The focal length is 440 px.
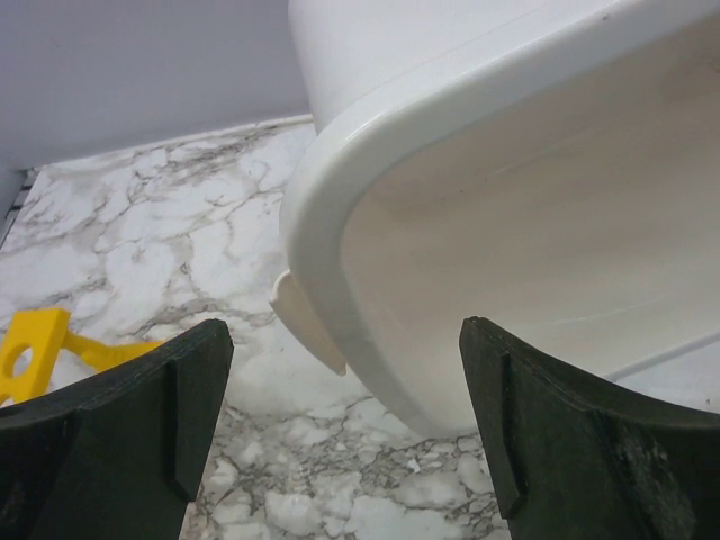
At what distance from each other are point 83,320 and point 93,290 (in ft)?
0.095

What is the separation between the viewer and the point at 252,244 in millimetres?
385

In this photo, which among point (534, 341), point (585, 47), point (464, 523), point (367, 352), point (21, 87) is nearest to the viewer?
point (585, 47)

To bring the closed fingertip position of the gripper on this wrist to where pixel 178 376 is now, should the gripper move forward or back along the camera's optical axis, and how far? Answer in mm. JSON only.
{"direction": "back", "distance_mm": 40}

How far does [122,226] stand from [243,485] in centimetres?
29.0

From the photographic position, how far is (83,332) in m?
0.391

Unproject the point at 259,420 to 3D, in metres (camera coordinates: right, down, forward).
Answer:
(-0.073, 0.104, 0.311)

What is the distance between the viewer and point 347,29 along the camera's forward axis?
14.8cm

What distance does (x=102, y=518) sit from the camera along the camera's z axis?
0.079 meters

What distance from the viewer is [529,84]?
0.090 meters

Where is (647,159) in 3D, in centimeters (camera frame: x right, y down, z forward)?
(20.6, -8.2, 31.7)

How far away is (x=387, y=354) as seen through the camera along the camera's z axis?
0.167 m

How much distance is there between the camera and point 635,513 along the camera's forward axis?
6.1 cm

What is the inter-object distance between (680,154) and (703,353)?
0.472 ft

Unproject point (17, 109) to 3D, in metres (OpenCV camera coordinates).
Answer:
(-0.373, -0.175, 0.471)

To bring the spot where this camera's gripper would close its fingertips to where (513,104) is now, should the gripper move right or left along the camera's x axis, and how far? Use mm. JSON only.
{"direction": "right", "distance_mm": 38}

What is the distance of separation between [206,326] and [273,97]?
0.355 m

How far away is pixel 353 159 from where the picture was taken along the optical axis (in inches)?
3.66

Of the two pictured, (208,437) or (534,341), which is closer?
(208,437)

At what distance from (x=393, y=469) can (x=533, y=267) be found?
0.163 metres

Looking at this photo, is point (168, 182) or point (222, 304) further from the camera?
point (168, 182)

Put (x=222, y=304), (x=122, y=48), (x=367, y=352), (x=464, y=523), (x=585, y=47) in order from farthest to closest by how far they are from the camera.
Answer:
(x=122, y=48) → (x=222, y=304) → (x=464, y=523) → (x=367, y=352) → (x=585, y=47)

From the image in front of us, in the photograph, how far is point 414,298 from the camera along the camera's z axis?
0.320m

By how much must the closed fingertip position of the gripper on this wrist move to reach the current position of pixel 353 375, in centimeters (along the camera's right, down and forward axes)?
(0.0, 5.2, 15.8)

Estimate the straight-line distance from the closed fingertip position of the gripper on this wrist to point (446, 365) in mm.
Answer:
156

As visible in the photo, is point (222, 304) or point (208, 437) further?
point (222, 304)

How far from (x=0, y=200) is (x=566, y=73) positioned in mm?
667
